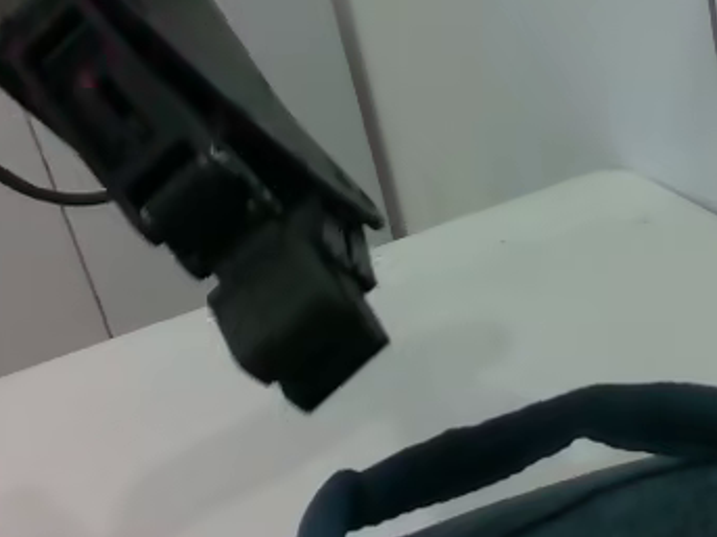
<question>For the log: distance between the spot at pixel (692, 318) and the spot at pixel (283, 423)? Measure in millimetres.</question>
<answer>229</answer>
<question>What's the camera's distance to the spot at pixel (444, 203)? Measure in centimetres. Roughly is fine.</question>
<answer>127</answer>
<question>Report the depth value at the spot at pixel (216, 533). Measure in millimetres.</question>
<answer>624</answer>
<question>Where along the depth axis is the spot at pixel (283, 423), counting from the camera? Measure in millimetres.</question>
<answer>697</answer>
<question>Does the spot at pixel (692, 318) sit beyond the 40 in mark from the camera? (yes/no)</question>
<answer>No.</answer>
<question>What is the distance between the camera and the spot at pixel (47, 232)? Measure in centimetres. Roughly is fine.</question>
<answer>148</answer>
